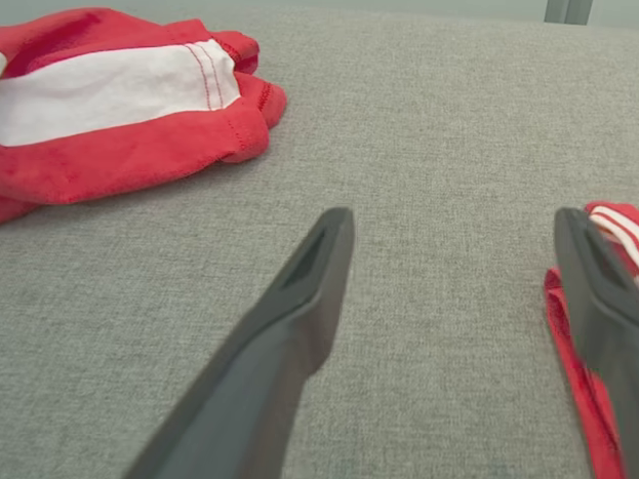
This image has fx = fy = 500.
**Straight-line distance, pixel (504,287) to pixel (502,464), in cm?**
6.5 centimetres

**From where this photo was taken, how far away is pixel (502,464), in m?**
0.153 metres

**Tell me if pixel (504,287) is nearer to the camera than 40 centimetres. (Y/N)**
Y

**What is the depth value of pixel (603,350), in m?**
0.073 metres

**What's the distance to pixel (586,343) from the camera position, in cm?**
7.7 centimetres

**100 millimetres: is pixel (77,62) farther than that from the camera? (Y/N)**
Y

